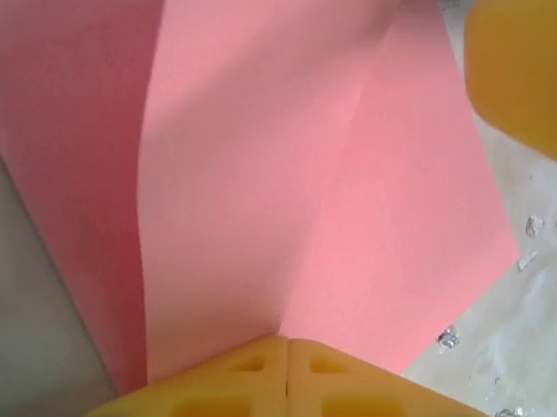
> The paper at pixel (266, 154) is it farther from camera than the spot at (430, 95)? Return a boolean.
false
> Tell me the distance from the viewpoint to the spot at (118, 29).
approximately 7.3 centimeters
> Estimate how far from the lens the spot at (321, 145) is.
approximately 9.9 centimeters
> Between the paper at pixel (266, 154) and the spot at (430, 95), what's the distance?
approximately 4.8 centimeters
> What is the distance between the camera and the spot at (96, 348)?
approximately 7.7 centimeters
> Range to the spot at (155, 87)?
approximately 7.8 centimeters
